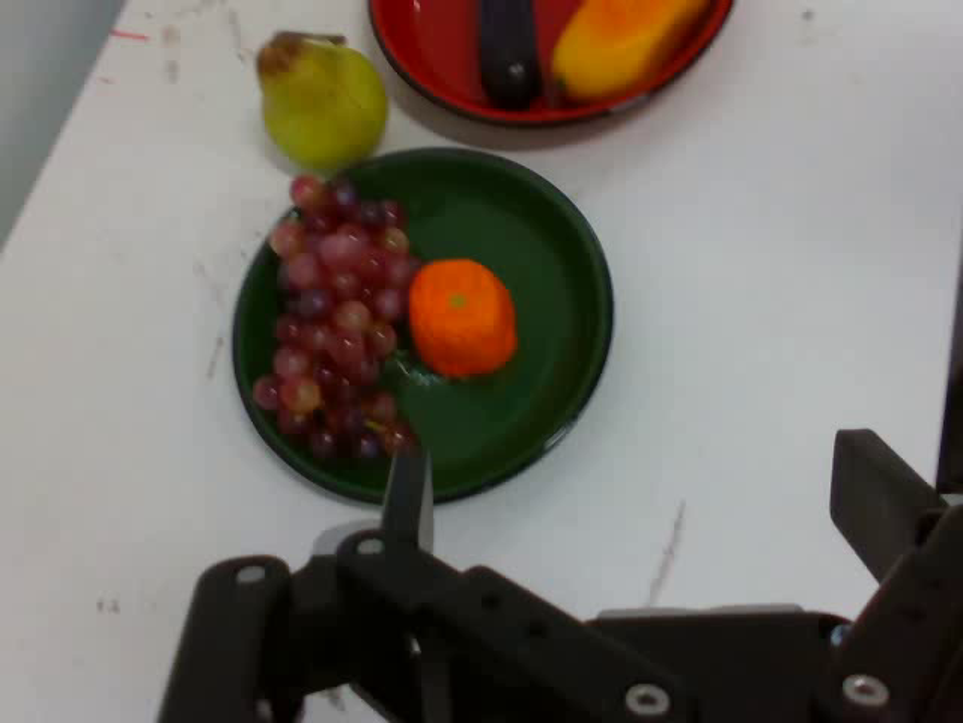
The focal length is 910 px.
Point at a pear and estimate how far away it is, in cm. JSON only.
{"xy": [325, 101], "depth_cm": 54.4}
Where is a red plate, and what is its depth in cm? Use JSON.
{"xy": [426, 36], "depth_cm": 63.4}
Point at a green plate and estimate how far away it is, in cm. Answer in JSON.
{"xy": [479, 207], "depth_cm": 56.5}
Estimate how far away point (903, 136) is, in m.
0.560
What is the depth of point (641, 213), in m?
0.564
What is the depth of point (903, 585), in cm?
11.3
